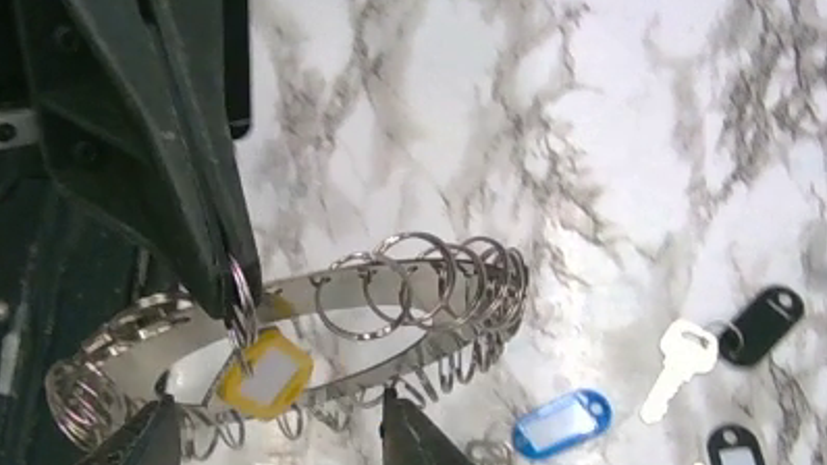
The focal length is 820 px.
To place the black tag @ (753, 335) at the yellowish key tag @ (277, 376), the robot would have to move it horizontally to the left in the image.
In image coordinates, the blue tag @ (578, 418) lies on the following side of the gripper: right.
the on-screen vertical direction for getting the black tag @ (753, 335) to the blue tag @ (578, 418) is down
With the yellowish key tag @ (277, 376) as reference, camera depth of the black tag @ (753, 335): farther.
